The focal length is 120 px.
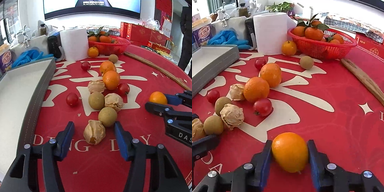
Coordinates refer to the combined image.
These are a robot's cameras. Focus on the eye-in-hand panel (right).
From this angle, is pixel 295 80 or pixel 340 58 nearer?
pixel 295 80

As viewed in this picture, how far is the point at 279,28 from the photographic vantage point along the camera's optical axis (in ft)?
0.790

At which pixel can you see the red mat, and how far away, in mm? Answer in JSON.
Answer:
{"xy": [348, 125], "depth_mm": 140}

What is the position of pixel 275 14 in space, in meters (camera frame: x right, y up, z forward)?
(-0.026, 0.174, 0.216)

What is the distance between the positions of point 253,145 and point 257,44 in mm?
242

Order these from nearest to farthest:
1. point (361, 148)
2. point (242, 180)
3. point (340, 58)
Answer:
point (242, 180)
point (361, 148)
point (340, 58)

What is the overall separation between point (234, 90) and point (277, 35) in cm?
16.5

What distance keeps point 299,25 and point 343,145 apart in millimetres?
280

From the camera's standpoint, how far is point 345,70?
0.767 ft

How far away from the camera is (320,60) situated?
0.850ft

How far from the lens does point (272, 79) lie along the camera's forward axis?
0.173m

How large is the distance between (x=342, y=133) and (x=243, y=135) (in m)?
0.121

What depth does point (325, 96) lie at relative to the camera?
0.177 meters

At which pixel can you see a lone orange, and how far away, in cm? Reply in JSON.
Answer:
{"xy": [290, 155], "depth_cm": 9.2}

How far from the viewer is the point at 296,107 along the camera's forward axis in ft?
0.537

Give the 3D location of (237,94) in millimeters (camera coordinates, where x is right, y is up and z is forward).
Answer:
(-69, 4, 159)

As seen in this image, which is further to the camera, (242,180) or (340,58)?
(340,58)

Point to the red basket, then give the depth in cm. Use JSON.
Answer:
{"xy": [320, 46], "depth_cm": 22.1}

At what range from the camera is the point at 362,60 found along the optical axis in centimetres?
27.8

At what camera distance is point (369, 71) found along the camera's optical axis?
0.795 ft
